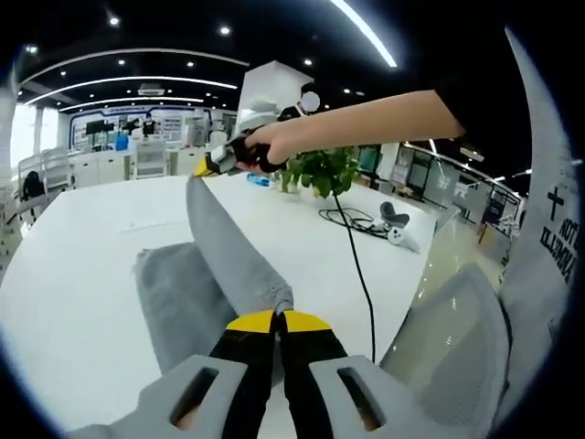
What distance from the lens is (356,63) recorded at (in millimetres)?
2456

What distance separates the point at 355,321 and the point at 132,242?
514 millimetres

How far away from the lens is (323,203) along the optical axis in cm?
93.0

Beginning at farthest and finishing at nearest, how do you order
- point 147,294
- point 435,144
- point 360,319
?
point 435,144 → point 360,319 → point 147,294

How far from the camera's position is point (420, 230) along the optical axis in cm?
86.4

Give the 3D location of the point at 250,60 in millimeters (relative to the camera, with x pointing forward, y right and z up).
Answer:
(2912, -715, 3335)

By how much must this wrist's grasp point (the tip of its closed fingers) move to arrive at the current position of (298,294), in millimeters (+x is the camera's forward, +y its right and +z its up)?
(218, 26, -83)

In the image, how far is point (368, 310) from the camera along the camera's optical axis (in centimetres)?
32.1

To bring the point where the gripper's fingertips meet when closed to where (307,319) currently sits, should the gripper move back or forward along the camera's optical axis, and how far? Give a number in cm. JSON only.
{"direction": "back", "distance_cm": 2.9}

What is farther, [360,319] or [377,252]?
[377,252]

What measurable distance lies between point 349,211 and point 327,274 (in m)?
0.543

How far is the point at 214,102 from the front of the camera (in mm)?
5209

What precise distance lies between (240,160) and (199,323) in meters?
0.269

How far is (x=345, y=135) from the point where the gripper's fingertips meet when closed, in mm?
204

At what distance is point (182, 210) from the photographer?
57.8 cm

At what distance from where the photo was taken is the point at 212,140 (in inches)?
125.90

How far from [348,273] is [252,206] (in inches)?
17.40

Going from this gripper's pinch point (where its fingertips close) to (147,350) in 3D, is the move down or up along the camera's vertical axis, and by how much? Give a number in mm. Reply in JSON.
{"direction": "down", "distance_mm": 119}

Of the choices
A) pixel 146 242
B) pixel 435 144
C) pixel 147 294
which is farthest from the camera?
pixel 435 144

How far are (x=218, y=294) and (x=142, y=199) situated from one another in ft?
1.849

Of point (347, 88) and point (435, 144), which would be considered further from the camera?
point (435, 144)

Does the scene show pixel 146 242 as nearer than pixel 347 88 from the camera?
Yes

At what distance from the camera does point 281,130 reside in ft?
0.847

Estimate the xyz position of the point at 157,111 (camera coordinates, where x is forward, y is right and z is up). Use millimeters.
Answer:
(4349, -4022, 3508)

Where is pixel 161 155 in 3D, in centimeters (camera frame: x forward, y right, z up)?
(219.3, -173.8, 93.4)

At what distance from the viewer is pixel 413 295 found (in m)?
0.370

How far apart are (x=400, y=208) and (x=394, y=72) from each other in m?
3.049
